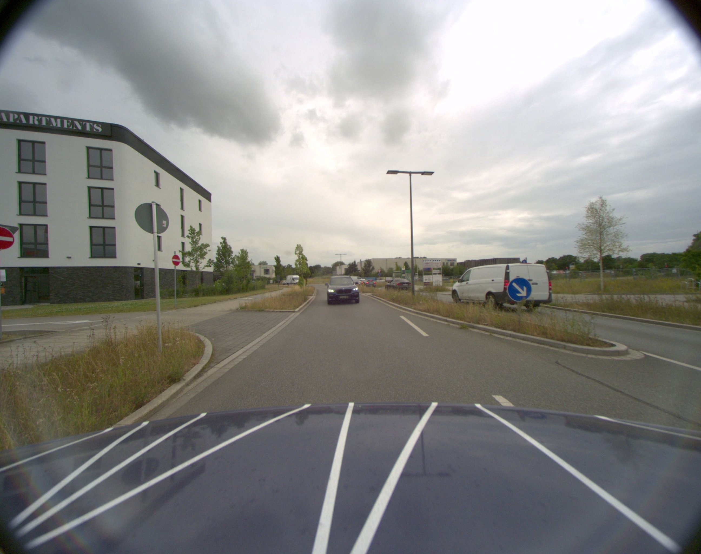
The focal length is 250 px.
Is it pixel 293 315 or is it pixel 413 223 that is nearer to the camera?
pixel 293 315

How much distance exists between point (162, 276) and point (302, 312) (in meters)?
21.0

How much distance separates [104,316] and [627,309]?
21607mm

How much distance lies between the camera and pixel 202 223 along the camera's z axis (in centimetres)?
3421

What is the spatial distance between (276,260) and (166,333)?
5464 cm

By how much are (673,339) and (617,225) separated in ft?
52.1

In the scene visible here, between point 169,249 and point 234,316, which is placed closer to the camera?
point 234,316

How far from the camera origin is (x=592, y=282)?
24.3 m

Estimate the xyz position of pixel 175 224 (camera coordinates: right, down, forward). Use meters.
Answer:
(-19.56, -6.12, 27.37)

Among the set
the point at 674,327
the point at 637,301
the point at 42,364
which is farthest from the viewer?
the point at 637,301

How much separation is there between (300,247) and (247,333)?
24.5 metres

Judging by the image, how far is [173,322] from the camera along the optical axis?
9.43 meters

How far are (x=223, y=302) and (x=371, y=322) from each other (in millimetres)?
12438

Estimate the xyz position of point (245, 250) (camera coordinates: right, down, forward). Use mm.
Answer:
(-18467, -5015, 42931)

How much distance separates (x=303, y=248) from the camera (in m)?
31.3

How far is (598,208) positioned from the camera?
17.3 metres

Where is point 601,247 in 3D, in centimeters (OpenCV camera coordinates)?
(1764, -226, 1740)

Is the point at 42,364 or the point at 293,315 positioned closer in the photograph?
the point at 42,364

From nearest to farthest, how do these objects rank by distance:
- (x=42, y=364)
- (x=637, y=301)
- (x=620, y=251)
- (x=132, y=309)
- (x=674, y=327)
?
(x=42, y=364) < (x=674, y=327) < (x=637, y=301) < (x=132, y=309) < (x=620, y=251)

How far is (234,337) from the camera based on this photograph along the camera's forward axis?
7.01 m

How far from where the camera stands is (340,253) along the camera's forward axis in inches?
2157

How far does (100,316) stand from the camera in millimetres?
11692

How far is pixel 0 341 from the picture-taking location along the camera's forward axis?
678 cm
